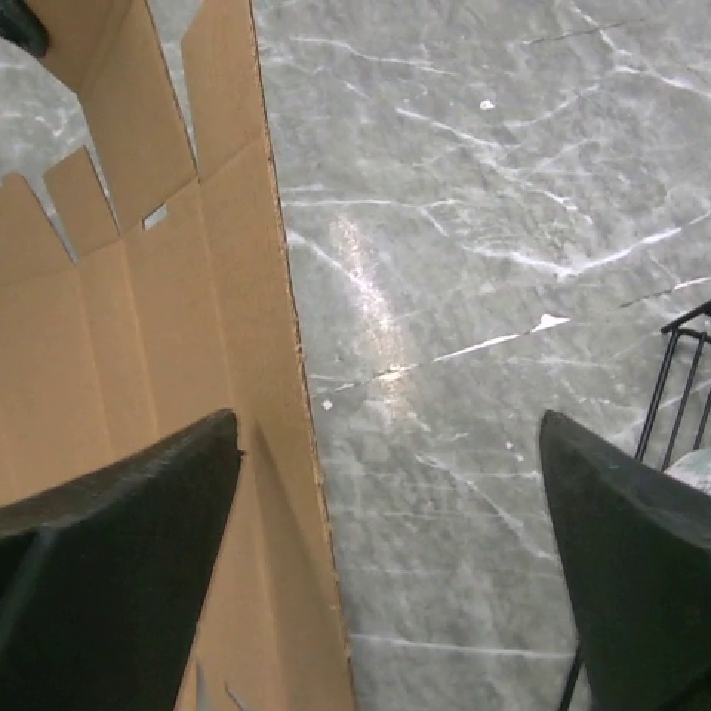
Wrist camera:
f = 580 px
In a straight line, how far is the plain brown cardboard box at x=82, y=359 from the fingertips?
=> It measures 19.7 centimeters.
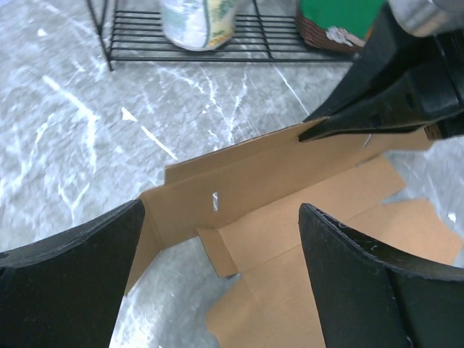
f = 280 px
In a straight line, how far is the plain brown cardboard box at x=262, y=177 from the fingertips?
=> It measures 9.8 centimeters.
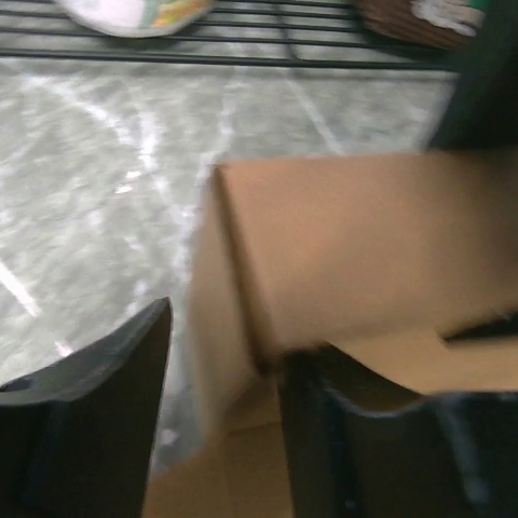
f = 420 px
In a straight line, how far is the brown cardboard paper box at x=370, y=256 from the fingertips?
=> It measures 7.0 centimeters.
